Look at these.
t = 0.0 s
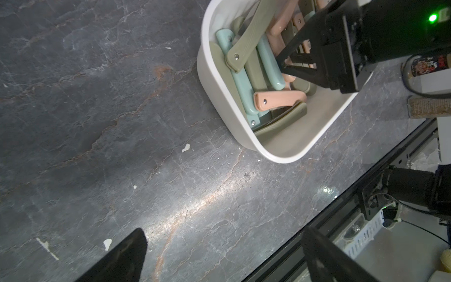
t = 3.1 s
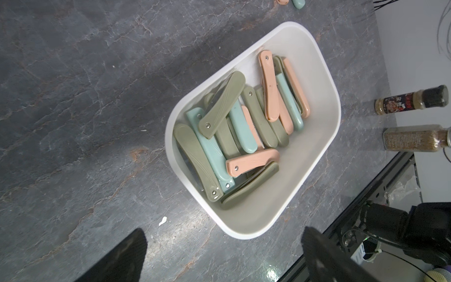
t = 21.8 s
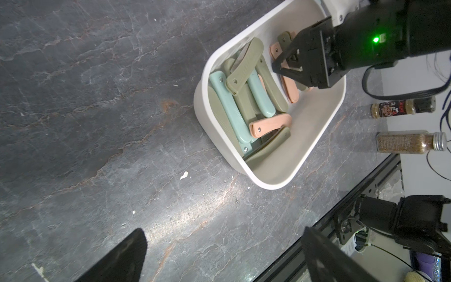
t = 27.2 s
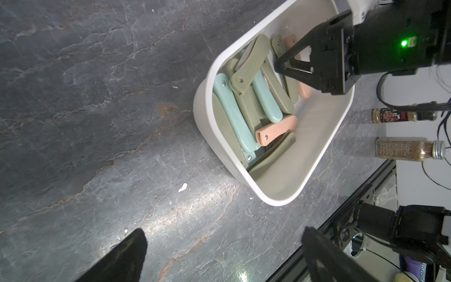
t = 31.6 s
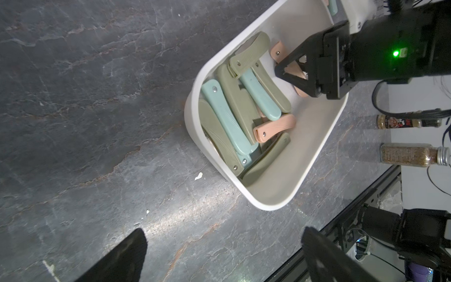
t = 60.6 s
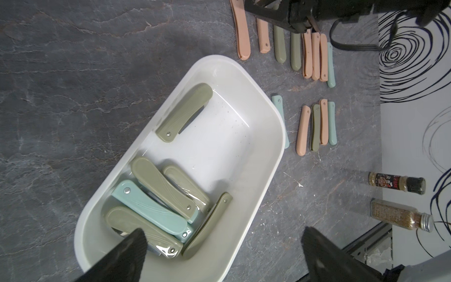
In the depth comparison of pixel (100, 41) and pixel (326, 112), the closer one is pixel (100, 41).
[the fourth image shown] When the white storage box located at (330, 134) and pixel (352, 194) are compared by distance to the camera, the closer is the white storage box located at (330, 134).
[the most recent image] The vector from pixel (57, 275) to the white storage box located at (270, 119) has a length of 30 centimetres.
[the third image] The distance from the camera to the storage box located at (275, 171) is 22 centimetres.
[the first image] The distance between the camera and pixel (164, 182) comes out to 18 centimetres.
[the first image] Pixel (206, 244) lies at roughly 20 centimetres from the camera.
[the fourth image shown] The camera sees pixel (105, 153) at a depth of 15 centimetres.
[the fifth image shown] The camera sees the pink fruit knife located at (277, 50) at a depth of 25 centimetres.
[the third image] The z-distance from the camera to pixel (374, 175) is 46 centimetres.
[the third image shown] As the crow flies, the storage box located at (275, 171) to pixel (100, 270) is 20 centimetres.
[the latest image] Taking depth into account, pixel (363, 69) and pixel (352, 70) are 7 centimetres apart.
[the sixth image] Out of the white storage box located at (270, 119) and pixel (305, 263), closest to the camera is the white storage box located at (270, 119).
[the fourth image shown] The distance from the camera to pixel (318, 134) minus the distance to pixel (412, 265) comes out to -36 centimetres.
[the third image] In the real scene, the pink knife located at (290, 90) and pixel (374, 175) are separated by 38 centimetres, point to point.
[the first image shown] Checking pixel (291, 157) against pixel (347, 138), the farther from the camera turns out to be pixel (347, 138).
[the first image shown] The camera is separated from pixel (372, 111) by 35 centimetres.
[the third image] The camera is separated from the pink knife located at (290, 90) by 29 centimetres.
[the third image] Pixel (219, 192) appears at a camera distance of 23 centimetres.
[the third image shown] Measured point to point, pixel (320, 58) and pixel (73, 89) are 26 centimetres apart.
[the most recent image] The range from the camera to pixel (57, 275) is 17 centimetres.
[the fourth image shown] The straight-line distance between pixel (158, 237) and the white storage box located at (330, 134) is 24 centimetres.
